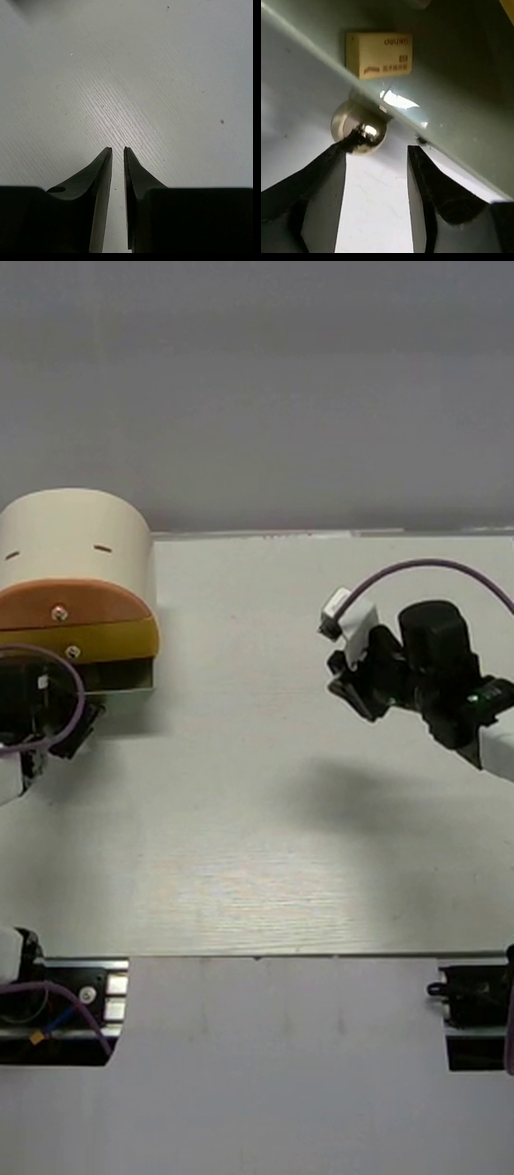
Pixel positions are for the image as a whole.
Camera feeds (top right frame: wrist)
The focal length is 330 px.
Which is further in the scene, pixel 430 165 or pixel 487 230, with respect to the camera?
pixel 430 165

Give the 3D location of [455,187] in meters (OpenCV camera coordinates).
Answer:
(0.020, 0.018, 0.095)

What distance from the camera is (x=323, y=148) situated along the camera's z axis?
0.198 metres

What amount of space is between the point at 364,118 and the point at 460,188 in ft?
0.169

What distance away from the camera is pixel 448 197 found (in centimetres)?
8.6

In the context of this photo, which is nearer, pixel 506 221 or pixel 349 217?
pixel 506 221

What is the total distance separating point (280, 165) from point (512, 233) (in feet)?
0.546

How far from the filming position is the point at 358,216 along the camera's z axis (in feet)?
0.774

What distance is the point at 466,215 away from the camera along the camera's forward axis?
0.072 meters

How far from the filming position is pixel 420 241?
9.7cm

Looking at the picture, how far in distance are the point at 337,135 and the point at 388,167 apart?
11.1 cm

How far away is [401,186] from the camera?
256 millimetres

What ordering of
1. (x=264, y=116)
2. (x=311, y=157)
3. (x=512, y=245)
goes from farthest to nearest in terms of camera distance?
(x=311, y=157) → (x=264, y=116) → (x=512, y=245)

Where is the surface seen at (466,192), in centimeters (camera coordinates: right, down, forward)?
(2.2, 1.8, 9.1)

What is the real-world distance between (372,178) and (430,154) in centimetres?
5.9

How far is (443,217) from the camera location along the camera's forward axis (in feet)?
0.227

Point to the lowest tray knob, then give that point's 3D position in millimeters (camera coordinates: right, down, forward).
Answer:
[359, 127], at (-11, 0, 130)

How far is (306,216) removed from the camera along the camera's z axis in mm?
85
